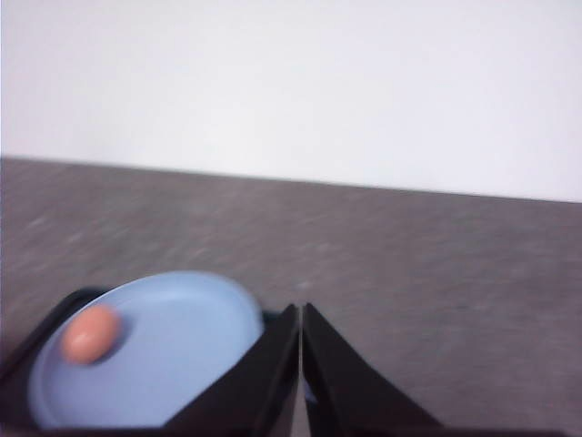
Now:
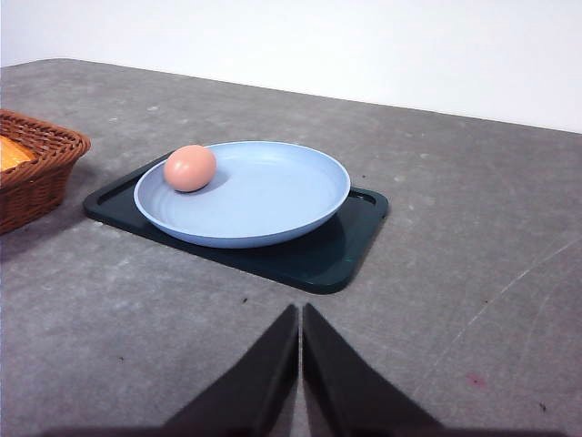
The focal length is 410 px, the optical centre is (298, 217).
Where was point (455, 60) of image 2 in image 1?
[338, 138]
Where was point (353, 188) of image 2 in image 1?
[264, 311]
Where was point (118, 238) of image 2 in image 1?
out of view
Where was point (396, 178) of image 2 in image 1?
[301, 285]
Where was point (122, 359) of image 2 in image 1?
out of view
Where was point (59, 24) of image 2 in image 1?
out of view
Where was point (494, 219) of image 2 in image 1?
[390, 325]
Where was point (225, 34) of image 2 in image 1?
[106, 120]
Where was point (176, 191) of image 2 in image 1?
[80, 360]
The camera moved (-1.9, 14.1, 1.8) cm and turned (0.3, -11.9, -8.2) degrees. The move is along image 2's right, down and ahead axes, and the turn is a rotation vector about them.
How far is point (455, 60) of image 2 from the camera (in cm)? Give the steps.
Match in image 1: (338, 138)
Lens distortion: small
Without the rotation = (338, 138) rotated by (-0.3, 11.9, 8.2) degrees = (438, 150)
Parallax in y = 150 − 60 = 90 px
Pixels from centre = 150 − 217 = -67 px
Depth = (focal length × move down − pixels from centre × move ahead) ÷ parallax = (410 × 14.1 − (-67) × 1.8) ÷ 90 = (5781 − (-120.6)) ÷ 90 = 5901.6 ÷ 90 = 65.6 cm
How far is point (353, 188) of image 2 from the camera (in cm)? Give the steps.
Match in image 1: (264, 311)
Lens distortion: small
Without the rotation = (264, 311) rotated by (-0.3, 11.9, 8.2) degrees = (336, 314)
Parallax in y = 314 − 188 = 126 px
Pixels from centre = 314 − 217 = 97 px
Depth = (focal length × move down − pixels from centre × move ahead) ÷ parallax = (410 × 14.1 − 97 × 1.8) ÷ 126 = (5781 − 174.6) ÷ 126 = 5606.4 ÷ 126 = 44.5 cm
